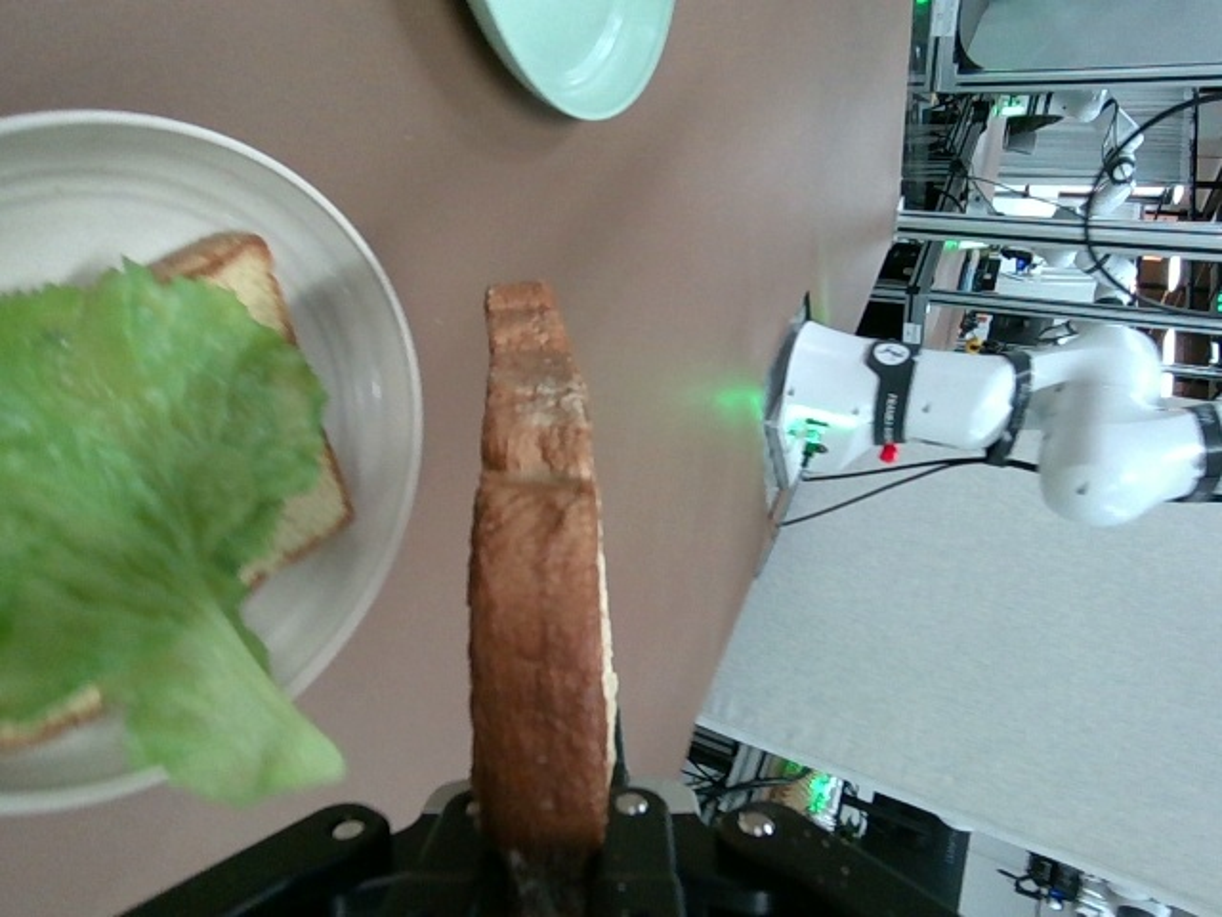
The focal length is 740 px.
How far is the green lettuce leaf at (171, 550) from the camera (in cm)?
21.5
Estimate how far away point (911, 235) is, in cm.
146.8
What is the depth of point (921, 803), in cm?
98.9
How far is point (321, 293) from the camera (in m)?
0.27
